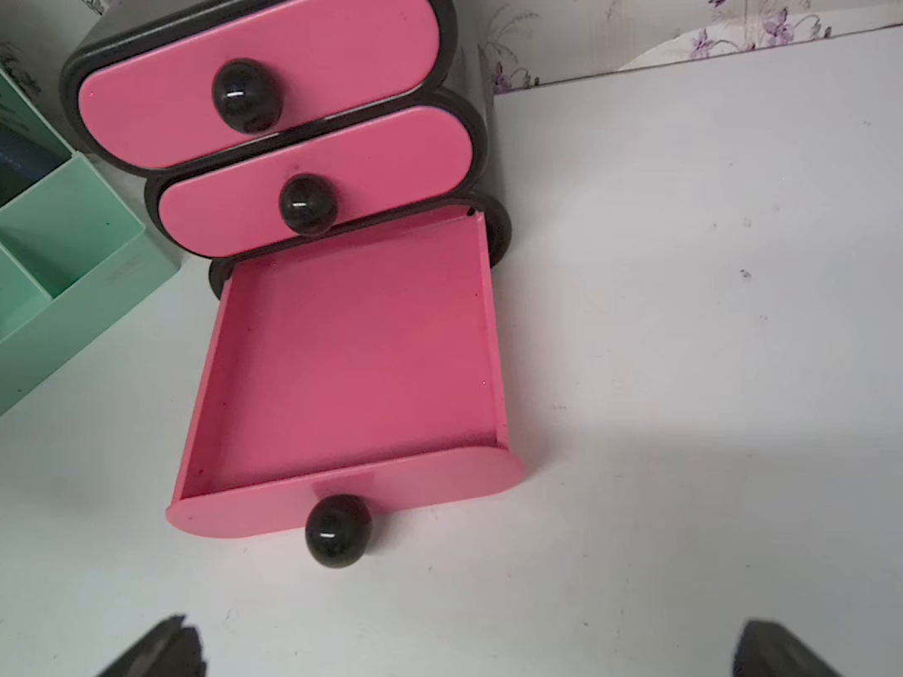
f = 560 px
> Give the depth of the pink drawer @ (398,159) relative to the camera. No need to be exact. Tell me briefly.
30 cm from the camera.
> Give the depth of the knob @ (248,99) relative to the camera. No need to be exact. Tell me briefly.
25 cm from the camera.
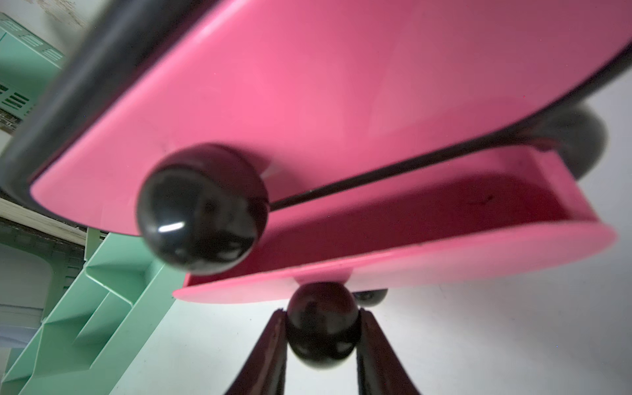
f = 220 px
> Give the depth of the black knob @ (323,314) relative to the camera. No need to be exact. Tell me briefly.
8 cm from the camera.
